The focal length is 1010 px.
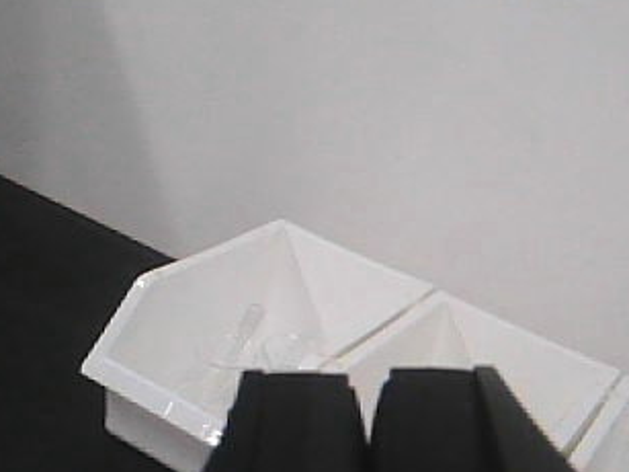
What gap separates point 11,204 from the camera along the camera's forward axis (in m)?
1.084

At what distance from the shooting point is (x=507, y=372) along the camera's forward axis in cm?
79.5

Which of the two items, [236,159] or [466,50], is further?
[236,159]

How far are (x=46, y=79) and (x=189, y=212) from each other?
0.221m

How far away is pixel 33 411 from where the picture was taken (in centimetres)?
76.2

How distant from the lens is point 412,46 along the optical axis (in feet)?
2.784

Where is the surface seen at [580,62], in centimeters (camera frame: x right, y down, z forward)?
(20.8, -13.5, 77.7)

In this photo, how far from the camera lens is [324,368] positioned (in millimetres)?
758

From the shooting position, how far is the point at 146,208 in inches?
41.33

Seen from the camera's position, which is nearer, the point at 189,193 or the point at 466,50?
the point at 466,50

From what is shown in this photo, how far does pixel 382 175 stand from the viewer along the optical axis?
894 mm

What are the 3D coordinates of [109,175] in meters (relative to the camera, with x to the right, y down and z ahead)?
(-0.213, -0.063, 1.066)

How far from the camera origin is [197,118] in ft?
3.240

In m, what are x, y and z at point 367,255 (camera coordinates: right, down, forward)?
(0.048, 0.018, 0.921)

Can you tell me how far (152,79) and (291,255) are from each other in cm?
25.5

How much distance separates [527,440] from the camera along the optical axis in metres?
0.100

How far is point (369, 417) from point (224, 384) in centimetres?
13.3

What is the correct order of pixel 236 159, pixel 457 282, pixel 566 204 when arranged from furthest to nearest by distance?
pixel 236 159 > pixel 457 282 > pixel 566 204

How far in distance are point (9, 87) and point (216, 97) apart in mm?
276

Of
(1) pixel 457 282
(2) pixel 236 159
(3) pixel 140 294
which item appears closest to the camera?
(3) pixel 140 294

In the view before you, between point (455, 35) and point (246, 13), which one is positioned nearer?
point (455, 35)

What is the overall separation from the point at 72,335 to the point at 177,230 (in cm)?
20.0

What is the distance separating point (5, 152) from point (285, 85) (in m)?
0.383
